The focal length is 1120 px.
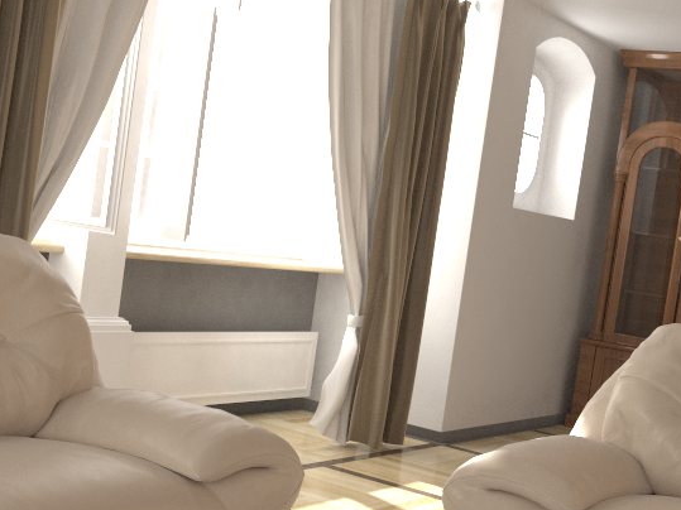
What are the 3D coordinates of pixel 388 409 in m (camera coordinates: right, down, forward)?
(0.23, 0.75, 5.42)

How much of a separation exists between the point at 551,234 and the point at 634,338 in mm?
843

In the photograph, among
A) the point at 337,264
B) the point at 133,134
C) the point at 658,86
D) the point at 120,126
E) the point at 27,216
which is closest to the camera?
the point at 27,216

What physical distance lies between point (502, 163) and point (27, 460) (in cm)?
385

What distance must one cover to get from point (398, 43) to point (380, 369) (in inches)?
59.2

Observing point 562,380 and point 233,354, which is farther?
point 562,380

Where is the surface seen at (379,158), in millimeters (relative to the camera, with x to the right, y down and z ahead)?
(183, -445, 5193)

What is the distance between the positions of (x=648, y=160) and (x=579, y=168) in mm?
419

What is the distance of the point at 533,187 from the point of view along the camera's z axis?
662 cm

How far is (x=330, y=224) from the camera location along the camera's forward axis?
6096 millimetres

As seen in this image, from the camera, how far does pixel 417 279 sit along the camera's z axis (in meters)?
5.42

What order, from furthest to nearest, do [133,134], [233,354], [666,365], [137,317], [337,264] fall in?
[337,264]
[233,354]
[137,317]
[133,134]
[666,365]

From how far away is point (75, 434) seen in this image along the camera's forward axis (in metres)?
2.64

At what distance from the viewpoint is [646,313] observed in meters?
6.50

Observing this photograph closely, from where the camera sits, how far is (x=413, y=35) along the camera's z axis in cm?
511

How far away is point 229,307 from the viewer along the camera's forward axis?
557 centimetres

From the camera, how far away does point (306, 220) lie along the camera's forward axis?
608 cm

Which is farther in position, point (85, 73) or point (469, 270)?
point (469, 270)

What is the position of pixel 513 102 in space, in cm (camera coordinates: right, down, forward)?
(89, -79, 577)

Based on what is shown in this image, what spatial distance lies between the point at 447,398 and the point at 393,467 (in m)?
0.80

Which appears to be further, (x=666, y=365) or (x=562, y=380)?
(x=562, y=380)

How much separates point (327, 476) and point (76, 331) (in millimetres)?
2018

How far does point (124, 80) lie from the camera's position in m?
4.14
